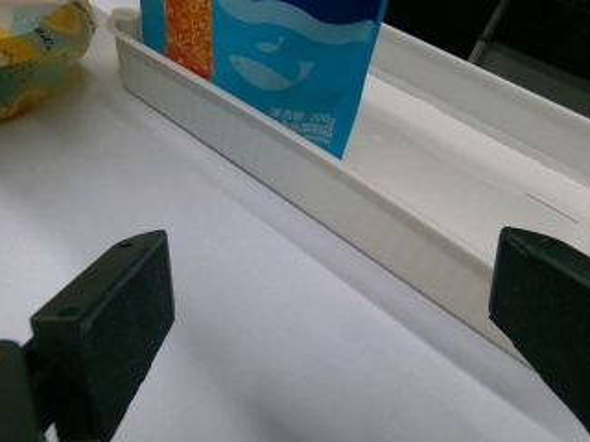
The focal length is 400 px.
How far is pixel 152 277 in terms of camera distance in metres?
0.083

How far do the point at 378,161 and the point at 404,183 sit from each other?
0.076ft

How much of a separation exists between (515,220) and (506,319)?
17.9 centimetres

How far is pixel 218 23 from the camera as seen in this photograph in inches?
7.52

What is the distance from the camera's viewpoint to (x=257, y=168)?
0.214 m

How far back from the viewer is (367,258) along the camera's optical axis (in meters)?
0.197

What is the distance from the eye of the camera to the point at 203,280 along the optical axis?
17.0 centimetres

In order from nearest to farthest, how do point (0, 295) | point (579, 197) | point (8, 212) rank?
point (0, 295)
point (8, 212)
point (579, 197)

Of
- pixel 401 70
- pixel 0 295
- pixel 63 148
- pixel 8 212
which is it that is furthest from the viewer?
pixel 401 70

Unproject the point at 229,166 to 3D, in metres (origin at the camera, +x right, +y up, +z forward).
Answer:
(-0.037, 0.030, 0.225)

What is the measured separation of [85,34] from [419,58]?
0.803ft

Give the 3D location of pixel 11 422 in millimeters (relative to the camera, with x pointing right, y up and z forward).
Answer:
(-34, -24, 47)

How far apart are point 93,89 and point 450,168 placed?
0.779 ft

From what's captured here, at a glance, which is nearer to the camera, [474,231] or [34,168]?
[34,168]

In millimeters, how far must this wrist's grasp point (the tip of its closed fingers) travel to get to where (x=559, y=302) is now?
56

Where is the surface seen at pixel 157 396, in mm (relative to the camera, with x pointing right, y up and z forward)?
(-46, -59, 134)

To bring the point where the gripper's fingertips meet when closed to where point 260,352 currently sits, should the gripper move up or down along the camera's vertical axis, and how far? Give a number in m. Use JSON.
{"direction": "down", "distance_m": 0.044}

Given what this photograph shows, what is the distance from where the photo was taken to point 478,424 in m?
0.151

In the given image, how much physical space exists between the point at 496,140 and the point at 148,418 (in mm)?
302

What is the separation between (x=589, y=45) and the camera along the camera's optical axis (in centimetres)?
140.8

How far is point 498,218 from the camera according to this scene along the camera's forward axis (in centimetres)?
24.2

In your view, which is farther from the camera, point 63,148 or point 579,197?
point 579,197

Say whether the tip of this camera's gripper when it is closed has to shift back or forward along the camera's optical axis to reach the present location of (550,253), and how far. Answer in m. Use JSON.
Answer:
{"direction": "back", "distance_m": 0.032}

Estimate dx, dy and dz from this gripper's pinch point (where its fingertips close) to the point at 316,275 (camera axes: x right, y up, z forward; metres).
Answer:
(0.000, -0.019, 0.072)

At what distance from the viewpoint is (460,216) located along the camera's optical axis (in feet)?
0.776

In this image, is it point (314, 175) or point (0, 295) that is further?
point (314, 175)

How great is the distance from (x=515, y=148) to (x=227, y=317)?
0.263 m
